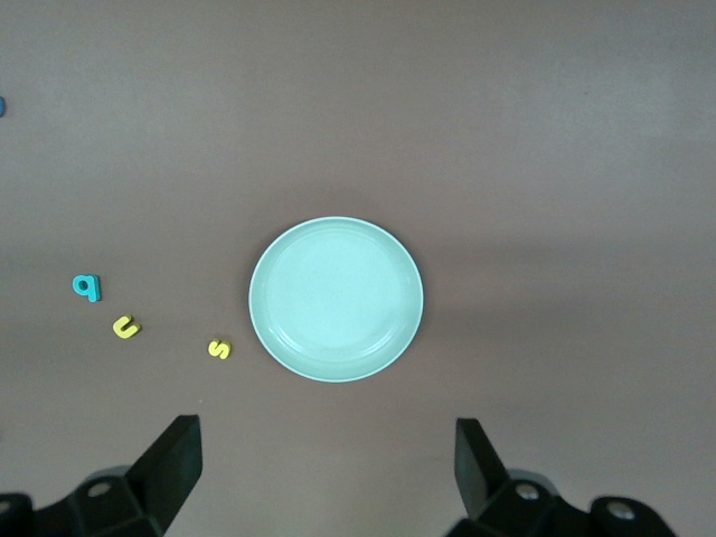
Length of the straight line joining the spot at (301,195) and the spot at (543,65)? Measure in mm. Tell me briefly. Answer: Somewhere around 298 mm.
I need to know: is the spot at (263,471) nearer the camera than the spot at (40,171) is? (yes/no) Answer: No
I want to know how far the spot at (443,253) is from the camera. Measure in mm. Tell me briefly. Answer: Maybe 510 mm.
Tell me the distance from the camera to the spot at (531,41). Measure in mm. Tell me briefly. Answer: 458 mm, roughly.
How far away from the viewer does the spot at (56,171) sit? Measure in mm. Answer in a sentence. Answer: That's 467 mm.
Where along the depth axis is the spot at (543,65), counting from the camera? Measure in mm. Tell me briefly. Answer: Close to 464 mm.
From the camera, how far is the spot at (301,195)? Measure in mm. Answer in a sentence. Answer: The depth is 486 mm.
